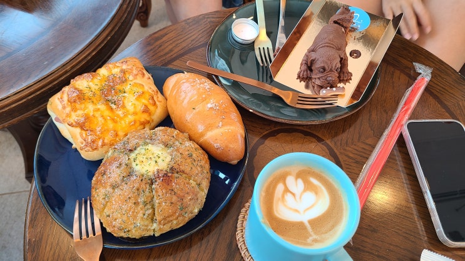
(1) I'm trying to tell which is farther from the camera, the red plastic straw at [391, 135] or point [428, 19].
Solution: point [428, 19]
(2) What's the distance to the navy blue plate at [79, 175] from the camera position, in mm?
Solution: I'd estimate 462 mm.
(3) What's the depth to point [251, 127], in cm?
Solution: It's roughly 52.5 cm from the lens.
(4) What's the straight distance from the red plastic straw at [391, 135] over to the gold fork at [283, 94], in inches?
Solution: I get 5.6 in.
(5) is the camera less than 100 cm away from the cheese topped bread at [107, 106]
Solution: yes
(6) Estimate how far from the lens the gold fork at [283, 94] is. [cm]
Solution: Roughly 54.5 cm.
